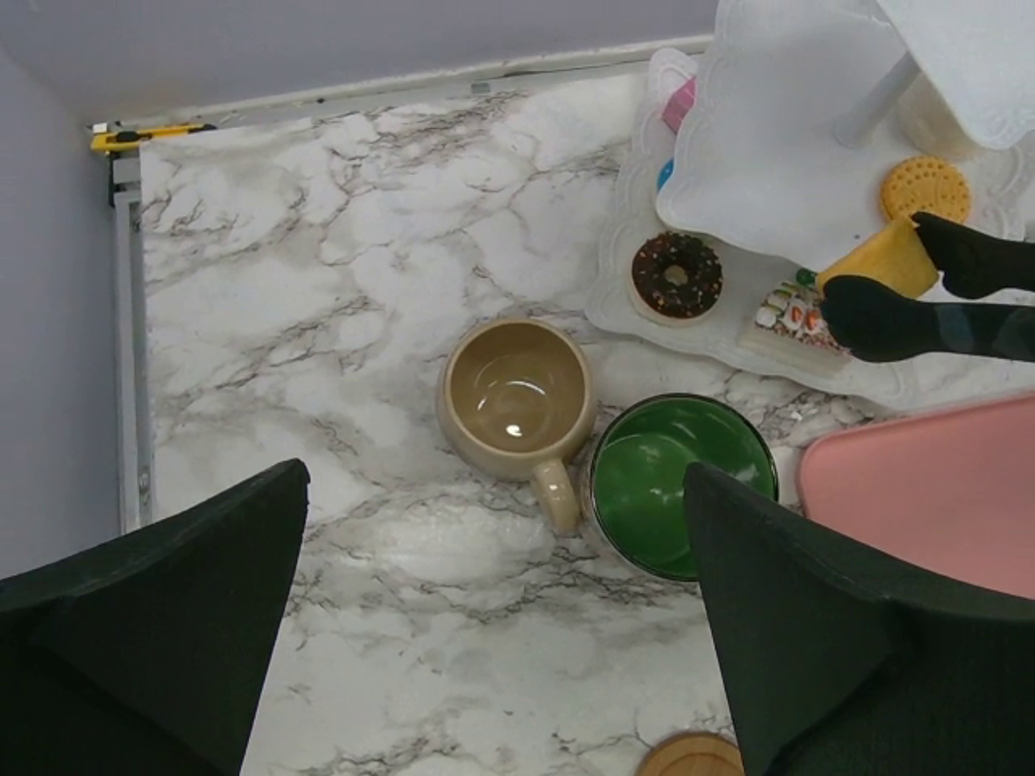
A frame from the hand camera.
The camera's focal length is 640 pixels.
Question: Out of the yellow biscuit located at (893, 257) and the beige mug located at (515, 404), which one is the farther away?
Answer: the beige mug

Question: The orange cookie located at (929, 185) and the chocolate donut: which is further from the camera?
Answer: the chocolate donut

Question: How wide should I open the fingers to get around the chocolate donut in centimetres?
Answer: 6.5 cm

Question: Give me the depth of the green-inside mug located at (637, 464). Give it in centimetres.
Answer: 43.6 cm

